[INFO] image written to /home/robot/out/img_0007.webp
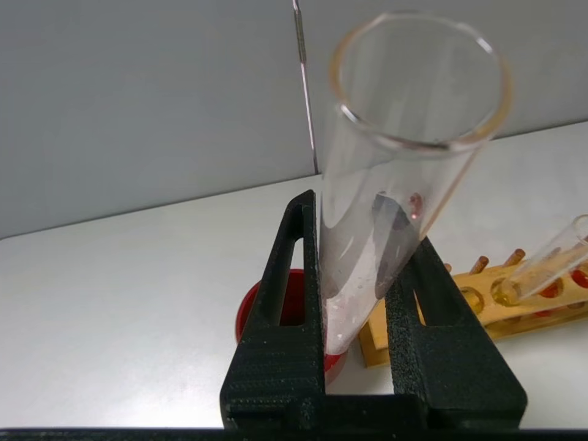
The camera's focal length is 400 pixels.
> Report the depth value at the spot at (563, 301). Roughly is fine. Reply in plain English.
The depth is 26 cm.
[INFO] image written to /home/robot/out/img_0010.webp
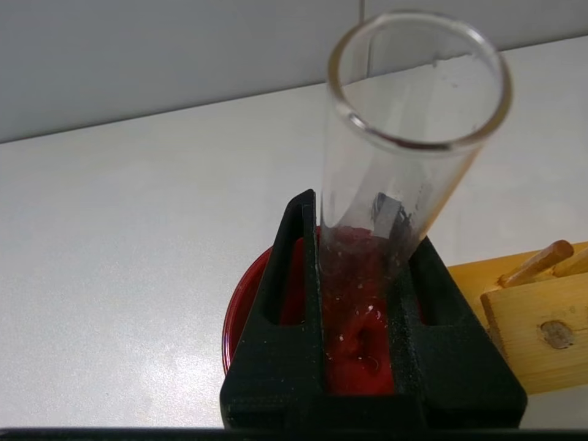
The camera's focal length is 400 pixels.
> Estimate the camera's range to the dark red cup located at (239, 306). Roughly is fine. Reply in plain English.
Looks like 14 cm.
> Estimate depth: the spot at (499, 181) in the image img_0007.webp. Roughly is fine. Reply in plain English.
It's roughly 42 cm from the lens.
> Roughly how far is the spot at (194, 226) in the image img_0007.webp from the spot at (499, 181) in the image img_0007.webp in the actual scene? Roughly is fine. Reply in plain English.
Roughly 34 cm.
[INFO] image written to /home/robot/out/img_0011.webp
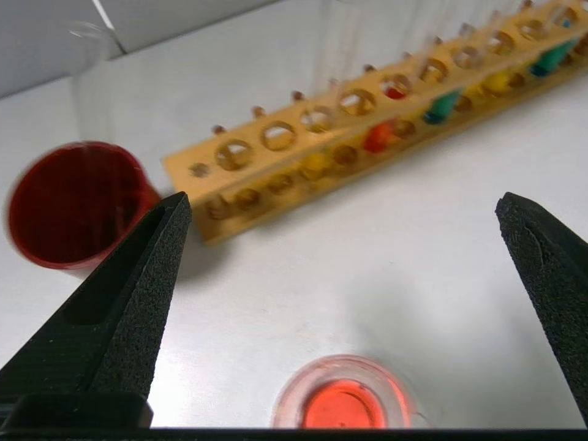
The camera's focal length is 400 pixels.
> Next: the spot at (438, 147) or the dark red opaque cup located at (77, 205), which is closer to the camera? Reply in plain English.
Pretty sure it's the dark red opaque cup located at (77, 205).
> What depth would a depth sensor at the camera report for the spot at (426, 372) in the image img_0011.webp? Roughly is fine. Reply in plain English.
28 cm from the camera.
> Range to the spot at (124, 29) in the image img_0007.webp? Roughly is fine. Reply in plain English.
It's roughly 28 cm from the lens.
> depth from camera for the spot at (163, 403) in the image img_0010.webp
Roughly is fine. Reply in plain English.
Looks like 22 cm.
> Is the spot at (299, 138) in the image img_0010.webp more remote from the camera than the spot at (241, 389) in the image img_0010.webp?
yes
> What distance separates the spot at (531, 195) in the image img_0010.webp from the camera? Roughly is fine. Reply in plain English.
The spot at (531, 195) in the image img_0010.webp sits about 24 cm away.
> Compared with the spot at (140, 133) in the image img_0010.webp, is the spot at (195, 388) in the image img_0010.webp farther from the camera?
no
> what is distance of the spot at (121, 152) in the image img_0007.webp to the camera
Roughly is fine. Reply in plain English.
About 38 cm from the camera.
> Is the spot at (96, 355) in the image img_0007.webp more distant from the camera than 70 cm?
no
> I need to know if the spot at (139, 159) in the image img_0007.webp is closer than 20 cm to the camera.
no
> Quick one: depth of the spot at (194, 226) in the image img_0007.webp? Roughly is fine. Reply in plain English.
Depth: 44 cm.
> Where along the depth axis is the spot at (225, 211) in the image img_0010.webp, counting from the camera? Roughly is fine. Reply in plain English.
About 26 cm.
